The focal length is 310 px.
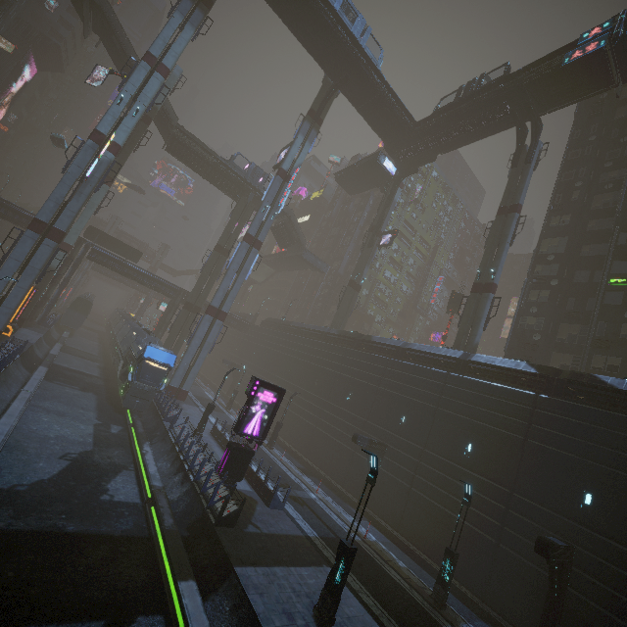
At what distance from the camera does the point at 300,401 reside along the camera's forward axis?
35969 mm

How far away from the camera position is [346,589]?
1293cm

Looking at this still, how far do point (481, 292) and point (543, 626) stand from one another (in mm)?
23748

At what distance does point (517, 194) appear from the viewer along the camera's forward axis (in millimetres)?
31875

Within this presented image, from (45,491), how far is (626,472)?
86.5 ft

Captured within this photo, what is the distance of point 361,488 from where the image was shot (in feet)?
84.1

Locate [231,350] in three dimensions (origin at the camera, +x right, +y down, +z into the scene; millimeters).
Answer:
(-14939, 6709, 57250)

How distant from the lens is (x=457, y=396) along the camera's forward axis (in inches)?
904

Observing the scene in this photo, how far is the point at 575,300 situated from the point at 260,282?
59.0 m

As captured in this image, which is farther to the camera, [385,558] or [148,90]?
[148,90]

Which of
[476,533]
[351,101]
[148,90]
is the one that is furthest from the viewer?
[351,101]

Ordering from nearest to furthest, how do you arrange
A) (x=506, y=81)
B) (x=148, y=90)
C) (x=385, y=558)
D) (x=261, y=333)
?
(x=385, y=558) → (x=148, y=90) → (x=506, y=81) → (x=261, y=333)

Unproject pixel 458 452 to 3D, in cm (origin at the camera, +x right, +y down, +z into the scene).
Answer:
(993, 946, 2139)

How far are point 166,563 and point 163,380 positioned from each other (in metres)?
16.4

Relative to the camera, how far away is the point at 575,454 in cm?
1692

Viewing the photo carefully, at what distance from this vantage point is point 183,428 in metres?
20.4

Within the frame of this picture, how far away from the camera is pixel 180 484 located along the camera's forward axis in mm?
16531

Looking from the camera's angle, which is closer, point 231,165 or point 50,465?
point 50,465

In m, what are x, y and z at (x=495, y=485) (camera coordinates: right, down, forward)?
(10.94, 10.35, 18.88)

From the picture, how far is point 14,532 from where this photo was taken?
33.5 ft

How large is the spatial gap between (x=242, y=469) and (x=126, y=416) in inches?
480

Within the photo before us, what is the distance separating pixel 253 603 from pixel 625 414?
64.9 ft

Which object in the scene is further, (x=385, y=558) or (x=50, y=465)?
(x=385, y=558)
